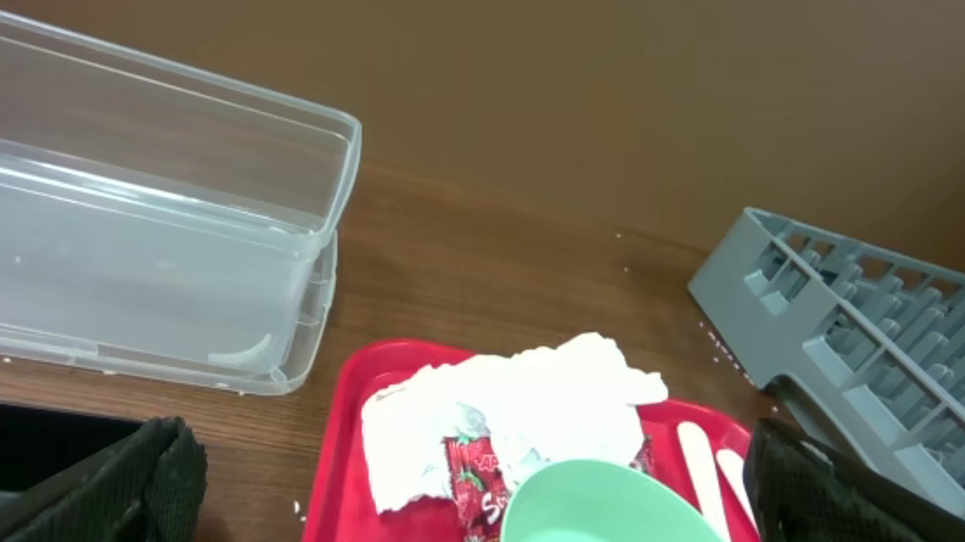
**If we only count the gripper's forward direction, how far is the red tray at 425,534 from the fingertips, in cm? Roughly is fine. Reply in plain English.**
About 11 cm.

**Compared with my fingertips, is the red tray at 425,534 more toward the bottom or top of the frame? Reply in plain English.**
The red tray at 425,534 is nearer the bottom of the frame than the fingertips.

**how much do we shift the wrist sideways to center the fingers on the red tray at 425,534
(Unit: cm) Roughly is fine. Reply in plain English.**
Approximately 2 cm to the left.

